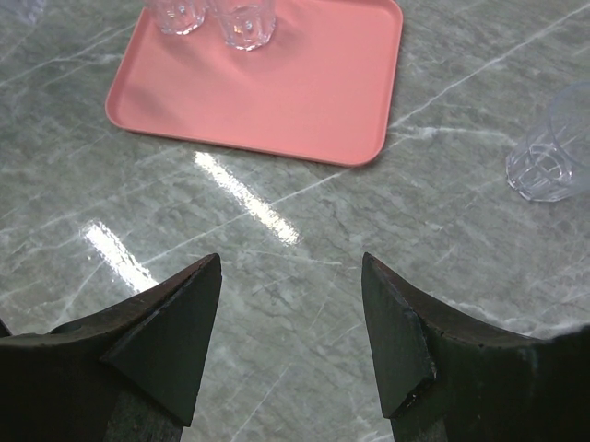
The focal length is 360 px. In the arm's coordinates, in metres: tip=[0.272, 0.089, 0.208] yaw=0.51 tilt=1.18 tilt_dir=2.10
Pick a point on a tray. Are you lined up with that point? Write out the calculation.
Tray: pixel (308, 96)
Where the gripper would land if lowered vertically: (308, 302)
Error right in the image ≈ 0.001 m
Error up in the image ≈ 0.221 m
Image right, in the arm's axes = (cos(yaw), sin(yaw)) = (cos(0.51), sin(0.51)) = (0.873, 0.488)
Image up, in the arm's axes = (-sin(yaw), cos(yaw)) = (-0.488, 0.873)
Move = error right * image right + error up * image up = 0.001 * (0.873, 0.488) + 0.221 * (-0.488, 0.873) = (-0.107, 0.193) m
Target = tip + move = (0.272, 0.089) + (-0.107, 0.193) = (0.165, 0.282) m
Distance to move = sqrt((-0.107)^2 + 0.193^2) = 0.221 m
Lined up (within 0.02 m)? 0.221 >= 0.02, so no
